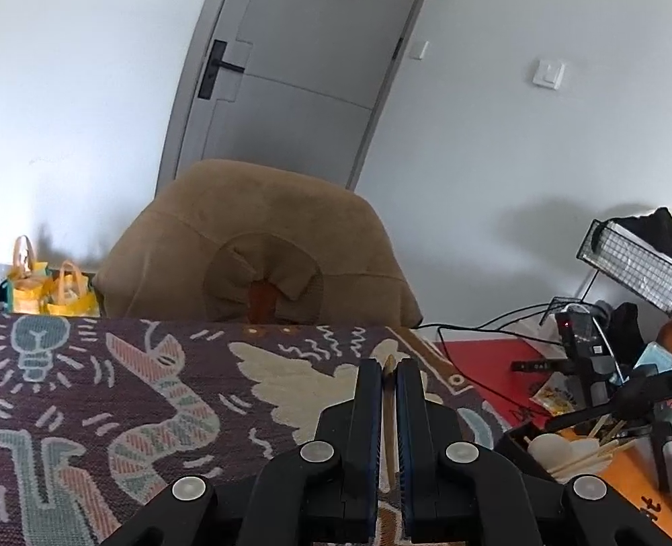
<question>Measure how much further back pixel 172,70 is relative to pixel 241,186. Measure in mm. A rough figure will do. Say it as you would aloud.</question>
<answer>six hundred twenty-seven millimetres</answer>
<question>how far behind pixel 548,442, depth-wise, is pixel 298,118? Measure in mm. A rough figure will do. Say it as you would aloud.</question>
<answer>one thousand three hundred thirty-eight millimetres</answer>
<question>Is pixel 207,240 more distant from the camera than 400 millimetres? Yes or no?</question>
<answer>yes</answer>
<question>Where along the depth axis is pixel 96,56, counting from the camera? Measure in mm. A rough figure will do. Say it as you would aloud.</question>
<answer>one thousand one hundred sixty-nine millimetres</answer>
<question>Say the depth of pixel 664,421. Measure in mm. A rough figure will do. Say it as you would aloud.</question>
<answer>four hundred twenty-one millimetres</answer>
